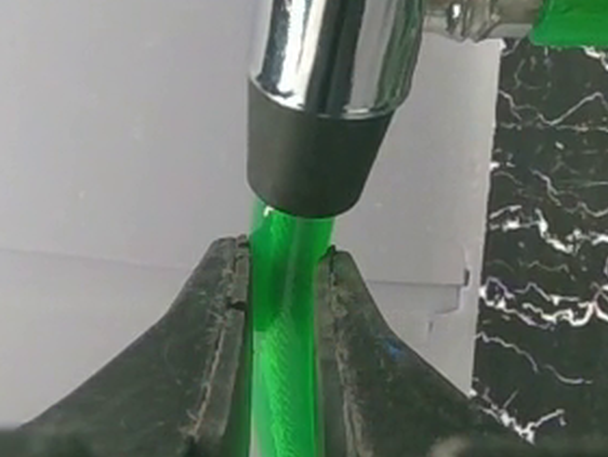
Who's farther from the camera here, the spot at (x=193, y=364) or the spot at (x=596, y=135)? The spot at (x=596, y=135).
Who's farther from the camera here, the spot at (x=260, y=63) or the spot at (x=37, y=367)? The spot at (x=37, y=367).
Tell me how far into the scene the spot at (x=55, y=148) sits, measured from the camera. 673 millimetres.
